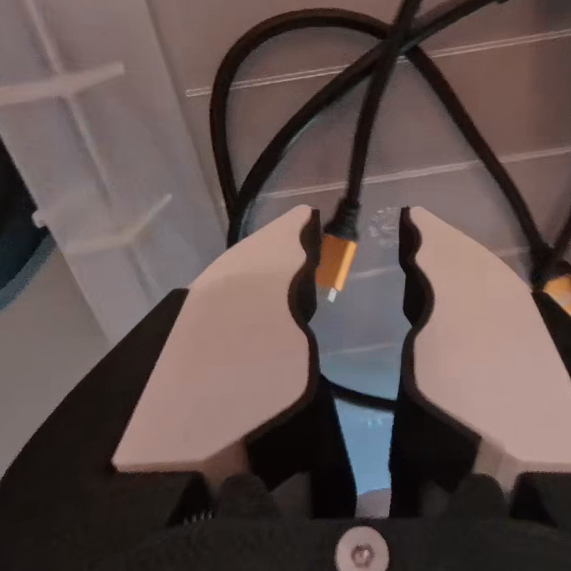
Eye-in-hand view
### From this vantage point, how far off is the orange-shelled USB plug at (335, 260) in centimeters? Leave out the unit.
13.9

### what's the gap in depth from the point at (559, 38) to the point at (0, 244)
Use centimeters. Leave out the unit.
4.0

### Please report the distance between the lens and the point at (192, 34). Use centimeters. Leave out the unit.
12.4

### Tell me the distance from the camera to the point at (320, 549). Use centimeters. Leave out the unit.
5.3

### What's the z-distance of the point at (258, 430) from the camera in centimeters? Leave out the unit.
7.1

### Tell me if the point at (492, 154) is beyond 7.9 cm from the camera.
yes

